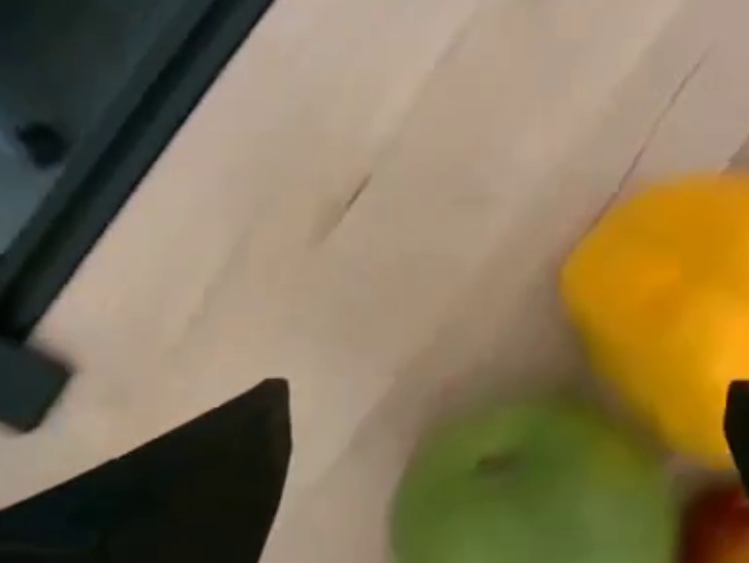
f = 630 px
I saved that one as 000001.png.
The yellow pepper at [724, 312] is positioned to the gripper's right.
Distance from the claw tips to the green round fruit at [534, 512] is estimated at 6 cm.
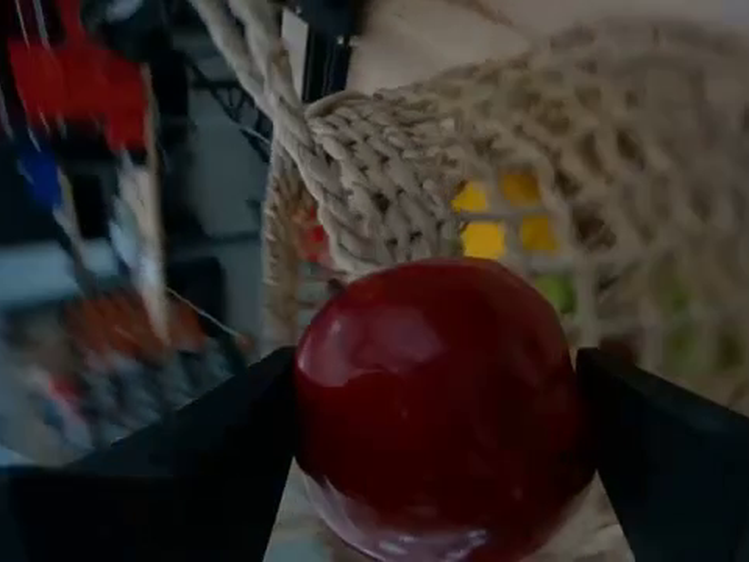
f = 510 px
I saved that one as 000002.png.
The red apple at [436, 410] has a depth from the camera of 8 cm.
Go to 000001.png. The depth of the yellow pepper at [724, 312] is 15 cm.
